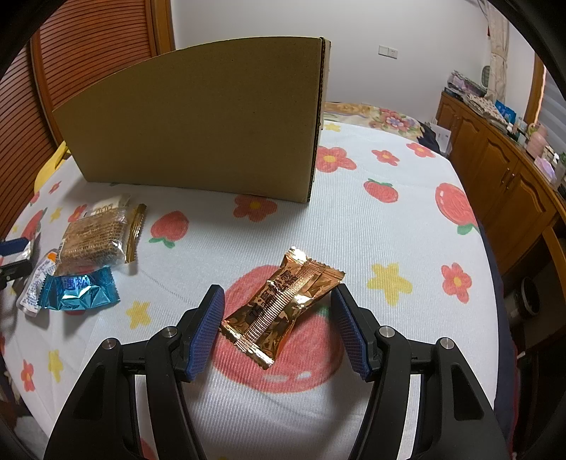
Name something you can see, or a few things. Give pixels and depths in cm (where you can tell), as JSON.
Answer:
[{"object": "gold foil snack", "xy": [283, 308], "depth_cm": 10.8}, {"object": "white cloth", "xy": [354, 226], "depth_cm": 15.7}, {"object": "tall cardboard box", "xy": [212, 124], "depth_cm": 12.8}, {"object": "wooden cabinet", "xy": [495, 170]}]

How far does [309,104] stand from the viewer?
0.350 feet

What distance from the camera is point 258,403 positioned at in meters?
0.09

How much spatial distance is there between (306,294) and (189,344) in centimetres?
6.3

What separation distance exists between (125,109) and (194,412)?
21.1cm

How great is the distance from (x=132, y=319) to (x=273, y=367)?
9.4 centimetres

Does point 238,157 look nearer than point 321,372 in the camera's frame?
No

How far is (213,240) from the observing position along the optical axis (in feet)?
0.49

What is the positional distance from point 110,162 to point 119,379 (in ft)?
0.72

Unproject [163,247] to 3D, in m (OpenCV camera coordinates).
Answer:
(-0.084, 0.009, 0.147)

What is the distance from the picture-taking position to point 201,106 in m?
0.12

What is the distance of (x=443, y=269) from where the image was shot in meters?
0.13

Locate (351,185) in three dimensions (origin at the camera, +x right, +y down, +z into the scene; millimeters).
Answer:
(68, -45, 188)

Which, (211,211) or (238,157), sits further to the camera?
(211,211)

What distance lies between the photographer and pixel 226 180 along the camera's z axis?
17.0 centimetres

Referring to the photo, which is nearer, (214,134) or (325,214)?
(214,134)

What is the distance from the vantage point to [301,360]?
10.0 centimetres

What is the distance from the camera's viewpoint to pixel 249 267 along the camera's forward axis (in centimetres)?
13.7
